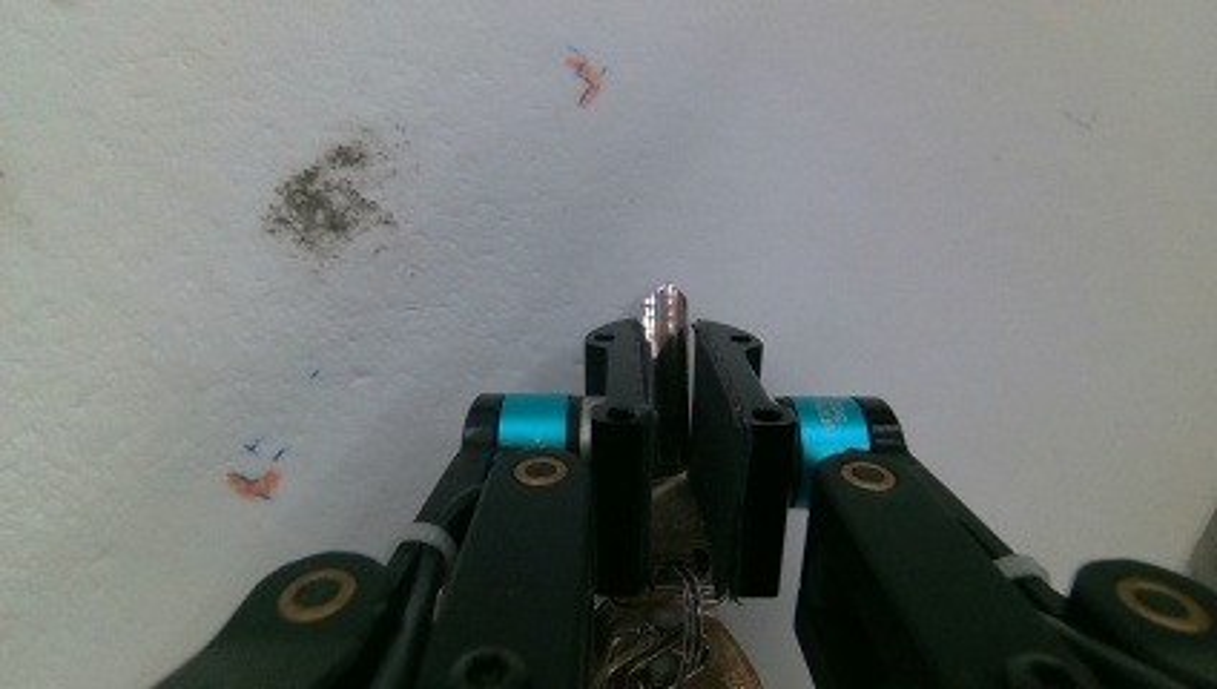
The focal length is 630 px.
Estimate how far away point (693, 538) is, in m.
0.092
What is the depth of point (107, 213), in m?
0.117
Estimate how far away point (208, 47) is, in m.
0.123
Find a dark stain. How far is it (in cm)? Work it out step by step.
Pixel: (322, 211)
Opposite edges: (267, 232), (383, 176)
Apparent size = √((383 − 267)² + (232 − 176)²) = 129 px
Real size ≈ 2.4 cm
Depth = focal length × real size / apparent size = 630 × 2.4 / 129 = 11.7 cm
